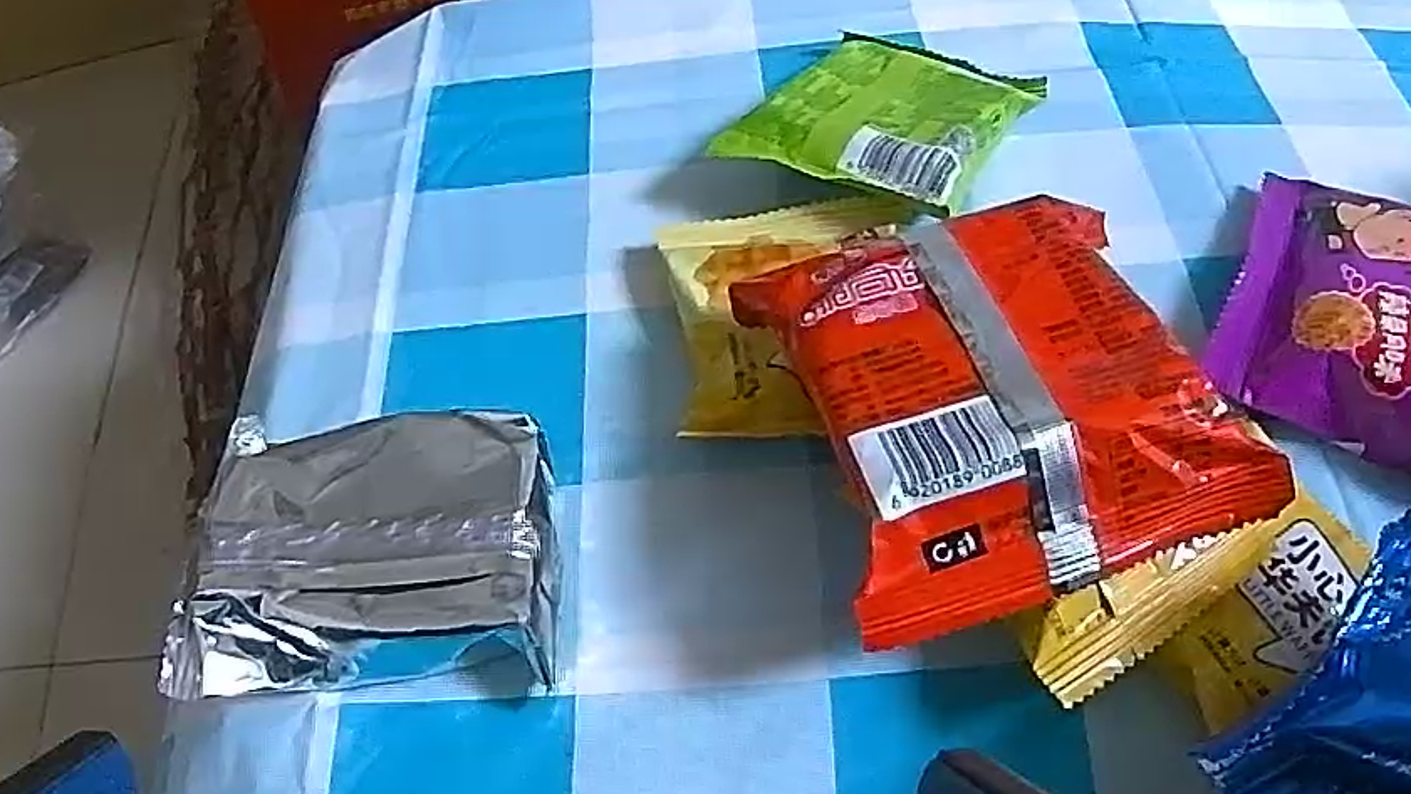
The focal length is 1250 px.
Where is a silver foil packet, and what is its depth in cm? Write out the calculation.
Position in the image: (395, 549)
Edges: (192, 559), (556, 547)
Apparent size = sqrt((556 - 192)^2 + (559 - 547)^2) = 364 px
Real size: about 8.1 cm
Distance from the camera = focal length * real size / apparent size = 1250 * 8.1 / 364 = 27.8 cm
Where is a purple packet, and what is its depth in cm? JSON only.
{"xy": [1410, 336], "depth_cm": 24.2}
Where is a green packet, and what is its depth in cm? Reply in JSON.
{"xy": [888, 116], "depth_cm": 32.8}
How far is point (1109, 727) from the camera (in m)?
0.24
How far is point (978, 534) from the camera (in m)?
0.23
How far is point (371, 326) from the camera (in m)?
0.35
